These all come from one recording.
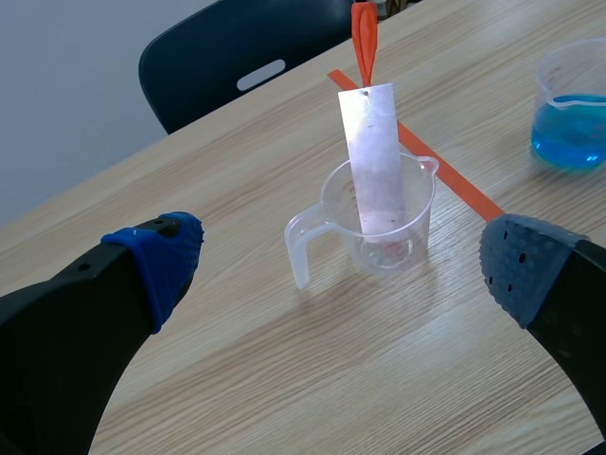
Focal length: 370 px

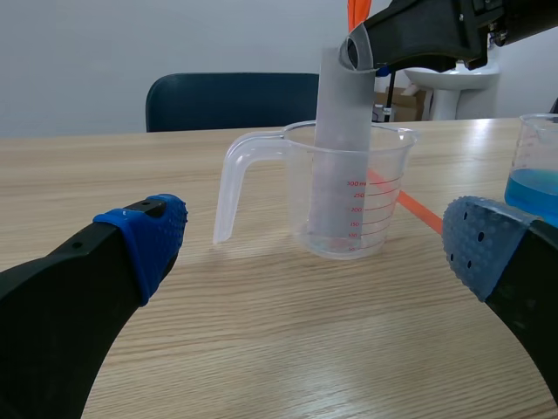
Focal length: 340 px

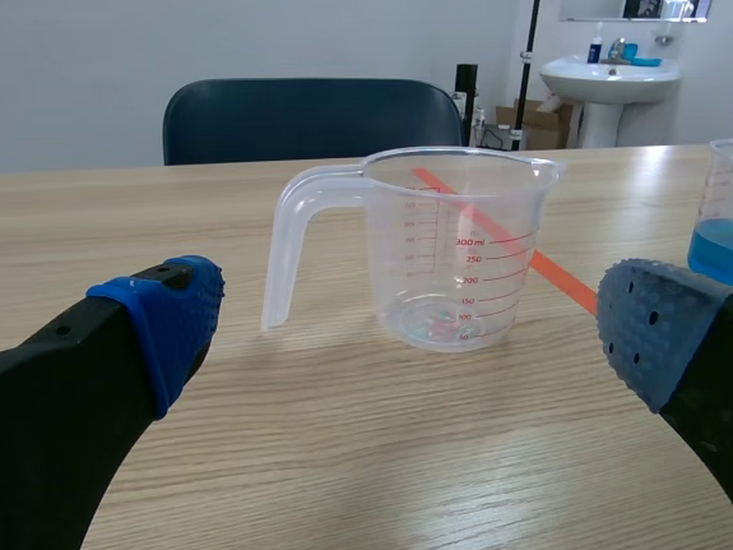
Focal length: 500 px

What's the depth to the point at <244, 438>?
The depth is 0.200m.
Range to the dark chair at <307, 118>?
It's about 0.741m away.
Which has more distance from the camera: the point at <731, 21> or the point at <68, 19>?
The point at <731, 21> is the farther one.
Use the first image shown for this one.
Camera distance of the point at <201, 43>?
0.685m from the camera.
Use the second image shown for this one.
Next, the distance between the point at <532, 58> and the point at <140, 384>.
Estimated: 2.489m.
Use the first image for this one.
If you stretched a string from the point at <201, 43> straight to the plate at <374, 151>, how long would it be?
Straight line: 0.529m.
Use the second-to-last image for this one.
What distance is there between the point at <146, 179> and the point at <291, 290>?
I get 0.249m.
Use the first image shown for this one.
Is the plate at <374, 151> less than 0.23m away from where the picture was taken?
No
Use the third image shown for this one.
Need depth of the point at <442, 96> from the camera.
I'd say 0.776m.
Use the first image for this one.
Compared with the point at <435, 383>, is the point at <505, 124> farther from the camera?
Yes
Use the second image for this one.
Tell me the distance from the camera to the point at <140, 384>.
Around 0.162m.
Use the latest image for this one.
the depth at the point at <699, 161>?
About 0.662m from the camera.
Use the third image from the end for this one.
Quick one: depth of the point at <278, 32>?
Somewhere near 0.708m.
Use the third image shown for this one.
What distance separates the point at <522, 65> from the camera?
Roughly 1.632m.
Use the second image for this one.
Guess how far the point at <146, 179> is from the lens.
About 0.392m.
